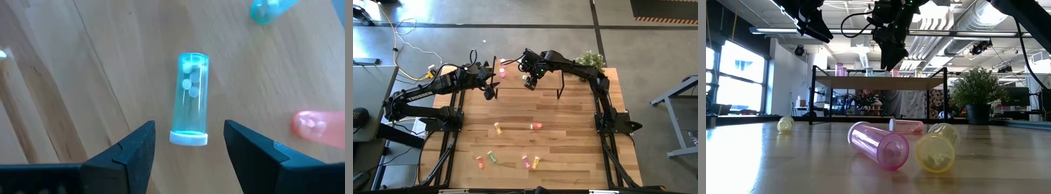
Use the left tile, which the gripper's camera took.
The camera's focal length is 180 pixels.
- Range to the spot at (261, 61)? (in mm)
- 145 millimeters
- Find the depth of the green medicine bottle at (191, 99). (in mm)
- 134 millimeters
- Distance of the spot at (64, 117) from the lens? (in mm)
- 277 millimeters
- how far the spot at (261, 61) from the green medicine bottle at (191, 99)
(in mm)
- 68 millimeters
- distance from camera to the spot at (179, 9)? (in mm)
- 142 millimeters
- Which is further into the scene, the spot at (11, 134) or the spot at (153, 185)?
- the spot at (11, 134)
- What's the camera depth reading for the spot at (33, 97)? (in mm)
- 275 millimeters
